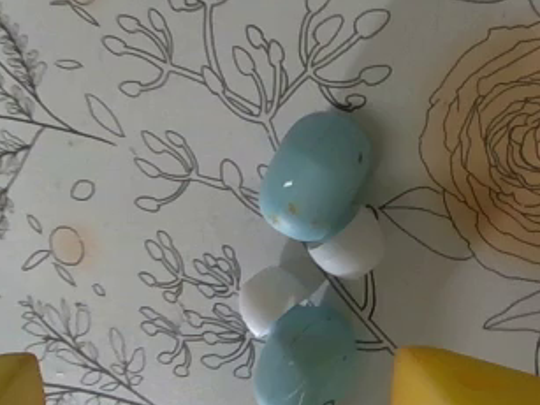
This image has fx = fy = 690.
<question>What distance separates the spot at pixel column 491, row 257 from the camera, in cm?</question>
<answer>11.4</answer>
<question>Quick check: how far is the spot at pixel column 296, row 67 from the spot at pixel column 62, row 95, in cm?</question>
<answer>5.2</answer>
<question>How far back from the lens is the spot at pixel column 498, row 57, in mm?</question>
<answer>106</answer>
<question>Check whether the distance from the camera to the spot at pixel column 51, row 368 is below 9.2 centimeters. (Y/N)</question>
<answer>N</answer>
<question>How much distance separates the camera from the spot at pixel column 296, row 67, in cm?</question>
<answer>11.8</answer>
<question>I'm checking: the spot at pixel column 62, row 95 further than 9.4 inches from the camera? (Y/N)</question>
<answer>N</answer>
